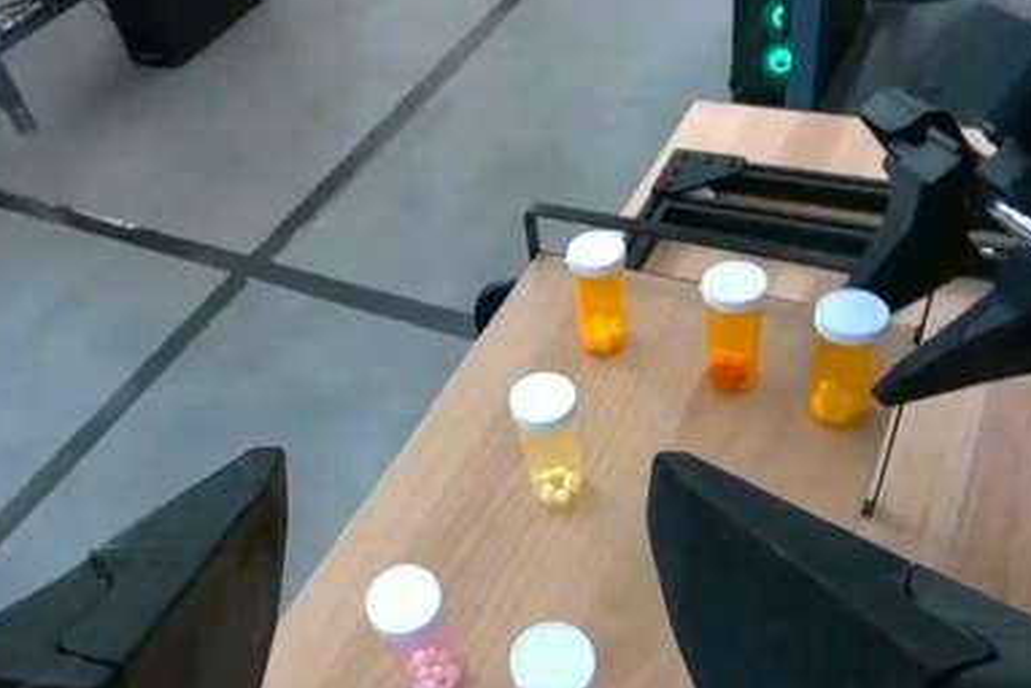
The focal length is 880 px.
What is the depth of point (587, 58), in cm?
261.8
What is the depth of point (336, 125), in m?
2.668
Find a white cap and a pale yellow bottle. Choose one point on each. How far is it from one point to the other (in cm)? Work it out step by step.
White cap: pixel (551, 659), depth: about 27.3 cm
Pale yellow bottle: pixel (546, 397), depth: about 35.2 cm
Gap across the image: about 7.8 cm
Depth gap = 35.2 - 27.3 = 7.9 cm
Straight-line distance = sqrt(gap across the image^2 + depth gap^2) = sqrt(7.8^2 + 7.9^2) = 11.1 cm
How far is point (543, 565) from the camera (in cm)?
36.2
